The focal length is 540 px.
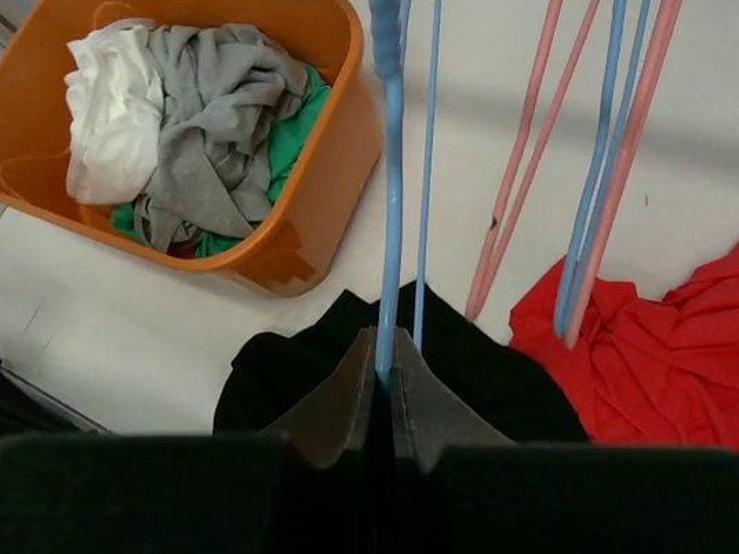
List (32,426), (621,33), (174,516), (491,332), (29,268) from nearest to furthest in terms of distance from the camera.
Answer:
(174,516) < (32,426) < (491,332) < (621,33) < (29,268)

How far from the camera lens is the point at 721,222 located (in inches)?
18.59

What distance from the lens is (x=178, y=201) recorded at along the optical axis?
51.7 cm

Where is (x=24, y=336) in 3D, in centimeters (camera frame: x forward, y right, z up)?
(64.4, -40.8, -7.1)

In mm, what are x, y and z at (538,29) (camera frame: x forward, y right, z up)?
(589, 188, 275)

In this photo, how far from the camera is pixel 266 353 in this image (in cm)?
52.5

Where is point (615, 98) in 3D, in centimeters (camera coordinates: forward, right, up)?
(54.0, 25.2, 18.3)

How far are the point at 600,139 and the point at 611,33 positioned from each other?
136 millimetres

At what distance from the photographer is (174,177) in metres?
0.504

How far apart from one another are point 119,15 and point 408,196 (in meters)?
0.388

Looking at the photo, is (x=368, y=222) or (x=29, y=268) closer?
(x=368, y=222)

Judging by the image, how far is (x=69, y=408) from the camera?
1.945 feet

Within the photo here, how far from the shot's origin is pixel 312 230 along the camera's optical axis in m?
0.469

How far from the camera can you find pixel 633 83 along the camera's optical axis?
0.538m

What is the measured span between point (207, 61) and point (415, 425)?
499 mm

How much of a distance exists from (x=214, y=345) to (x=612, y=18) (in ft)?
1.805

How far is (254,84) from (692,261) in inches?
16.97

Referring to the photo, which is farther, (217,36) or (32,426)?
(217,36)

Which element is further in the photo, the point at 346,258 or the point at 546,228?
the point at 346,258

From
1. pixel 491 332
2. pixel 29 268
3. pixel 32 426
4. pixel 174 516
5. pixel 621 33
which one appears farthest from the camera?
pixel 29 268

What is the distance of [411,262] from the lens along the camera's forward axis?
0.541 metres

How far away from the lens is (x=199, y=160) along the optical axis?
1.632 ft

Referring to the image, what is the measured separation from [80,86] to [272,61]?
0.198 metres
